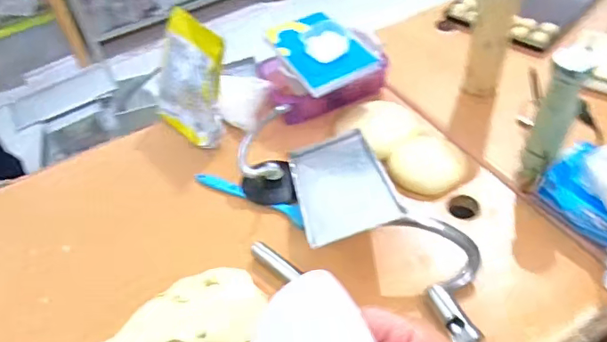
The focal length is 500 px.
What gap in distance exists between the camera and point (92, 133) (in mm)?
1289

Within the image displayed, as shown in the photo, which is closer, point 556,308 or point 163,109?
point 556,308

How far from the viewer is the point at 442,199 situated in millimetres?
757

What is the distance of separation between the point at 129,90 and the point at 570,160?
99.3 cm

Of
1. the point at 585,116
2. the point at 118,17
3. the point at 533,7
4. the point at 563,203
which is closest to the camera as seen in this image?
the point at 563,203

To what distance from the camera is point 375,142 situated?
0.83 meters

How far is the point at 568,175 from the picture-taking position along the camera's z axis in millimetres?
691

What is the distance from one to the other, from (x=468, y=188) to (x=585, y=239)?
176mm

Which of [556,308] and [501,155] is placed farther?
[501,155]

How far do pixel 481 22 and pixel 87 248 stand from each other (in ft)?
2.44

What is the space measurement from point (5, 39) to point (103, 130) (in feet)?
3.71

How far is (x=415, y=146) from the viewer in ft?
2.65

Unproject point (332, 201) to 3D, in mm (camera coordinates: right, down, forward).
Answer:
(40, 43, 695)

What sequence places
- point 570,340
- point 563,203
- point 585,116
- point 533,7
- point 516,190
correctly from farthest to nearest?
point 533,7, point 585,116, point 516,190, point 563,203, point 570,340

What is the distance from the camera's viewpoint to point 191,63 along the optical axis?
32.51 inches

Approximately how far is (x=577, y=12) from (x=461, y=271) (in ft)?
2.41

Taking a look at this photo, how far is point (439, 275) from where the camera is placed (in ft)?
2.13

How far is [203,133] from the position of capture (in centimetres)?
87.3

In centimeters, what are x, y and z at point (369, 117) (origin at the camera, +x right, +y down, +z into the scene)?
(11.6, -9.4, 87.1)

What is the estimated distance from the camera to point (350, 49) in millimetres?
846

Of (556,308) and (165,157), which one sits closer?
(556,308)

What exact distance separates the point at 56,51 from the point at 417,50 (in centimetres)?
180.6

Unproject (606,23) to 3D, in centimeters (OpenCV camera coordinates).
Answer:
(63.5, -30.9, 104.7)
